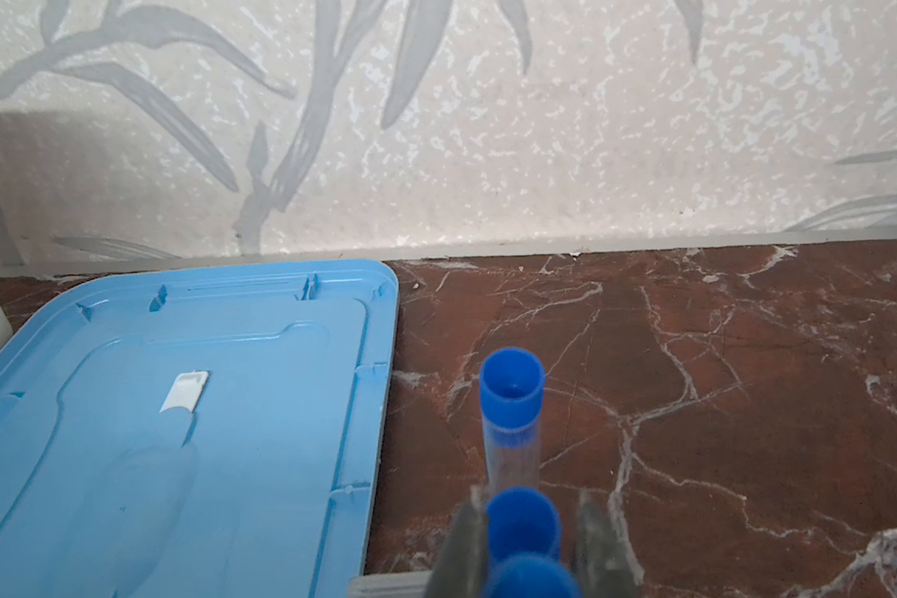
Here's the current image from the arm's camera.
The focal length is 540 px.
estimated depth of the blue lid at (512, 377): 13 cm
